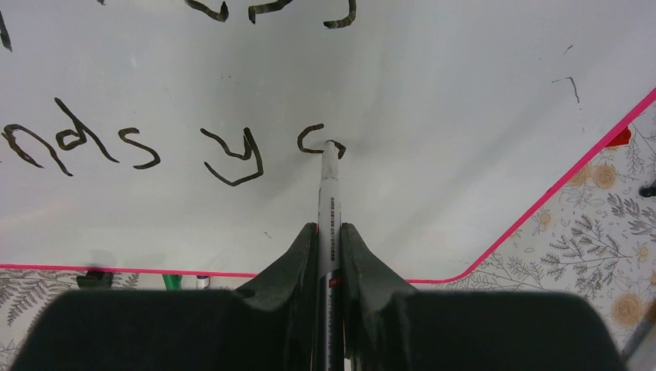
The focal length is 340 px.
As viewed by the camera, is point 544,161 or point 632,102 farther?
point 544,161

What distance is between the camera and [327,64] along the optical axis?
140 millimetres

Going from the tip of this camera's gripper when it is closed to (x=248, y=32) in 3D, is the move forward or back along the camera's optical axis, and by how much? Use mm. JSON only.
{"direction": "back", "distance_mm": 21}

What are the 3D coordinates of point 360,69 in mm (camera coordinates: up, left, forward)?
(51, -13, 142)

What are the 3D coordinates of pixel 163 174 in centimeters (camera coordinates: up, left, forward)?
(0.9, 9.6, 19.0)

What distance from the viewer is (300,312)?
72 mm

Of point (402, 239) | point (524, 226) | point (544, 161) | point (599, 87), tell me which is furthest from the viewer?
point (524, 226)

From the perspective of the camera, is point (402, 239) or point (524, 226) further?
point (524, 226)

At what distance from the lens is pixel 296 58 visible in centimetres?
13.7

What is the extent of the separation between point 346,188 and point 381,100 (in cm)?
6.3

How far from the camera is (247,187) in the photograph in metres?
0.201

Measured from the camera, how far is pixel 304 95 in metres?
0.151

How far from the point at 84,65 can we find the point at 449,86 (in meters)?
0.156

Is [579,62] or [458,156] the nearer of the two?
[579,62]

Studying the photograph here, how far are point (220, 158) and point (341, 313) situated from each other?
0.384 ft

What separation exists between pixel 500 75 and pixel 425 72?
0.034 meters

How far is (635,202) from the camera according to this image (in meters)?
0.381

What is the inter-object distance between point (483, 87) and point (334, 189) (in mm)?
81

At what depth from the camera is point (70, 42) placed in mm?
130

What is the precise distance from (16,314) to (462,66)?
39.1 cm

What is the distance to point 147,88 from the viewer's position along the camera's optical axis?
14.7 centimetres

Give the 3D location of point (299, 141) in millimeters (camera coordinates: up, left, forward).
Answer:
(25, 16, 172)

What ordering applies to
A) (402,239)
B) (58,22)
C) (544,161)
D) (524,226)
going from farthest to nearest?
(524,226)
(402,239)
(544,161)
(58,22)

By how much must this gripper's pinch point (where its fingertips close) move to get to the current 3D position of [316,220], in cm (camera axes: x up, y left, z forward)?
(-0.3, 1.0, 7.9)

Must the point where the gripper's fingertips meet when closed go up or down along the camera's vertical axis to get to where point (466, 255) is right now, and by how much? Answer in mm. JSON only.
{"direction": "down", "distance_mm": 37}

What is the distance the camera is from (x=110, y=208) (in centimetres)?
21.3

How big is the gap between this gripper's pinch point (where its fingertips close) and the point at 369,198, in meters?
0.067
